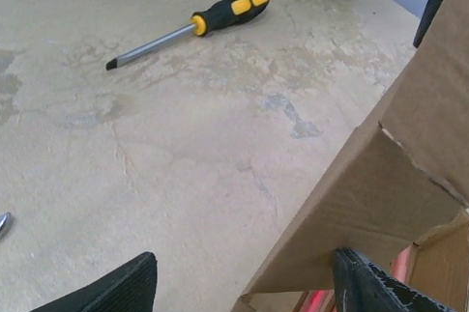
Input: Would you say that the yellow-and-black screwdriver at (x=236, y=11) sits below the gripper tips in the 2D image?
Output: No
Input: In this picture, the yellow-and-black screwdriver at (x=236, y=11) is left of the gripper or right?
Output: Left
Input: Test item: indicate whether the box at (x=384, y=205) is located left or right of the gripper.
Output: Right
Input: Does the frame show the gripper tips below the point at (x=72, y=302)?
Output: No
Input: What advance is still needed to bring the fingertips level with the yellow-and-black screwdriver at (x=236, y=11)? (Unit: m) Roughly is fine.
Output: 0.31 m
